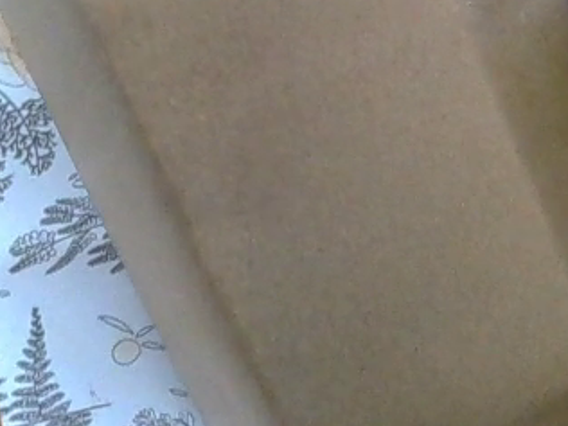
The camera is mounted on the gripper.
the spot at pixel (85, 268) camera range	22.1 cm
farther from lens, the spot at pixel (87, 405) or the spot at pixel (545, 328)	the spot at pixel (87, 405)
the spot at pixel (49, 261) depth estimate	21.8 cm
the spot at pixel (128, 288) distance to camera	22.6 cm
real distance the spot at pixel (545, 328) to the spot at pixel (522, 324)	0.4 cm
the spot at pixel (0, 301) distance to camera	21.4 cm
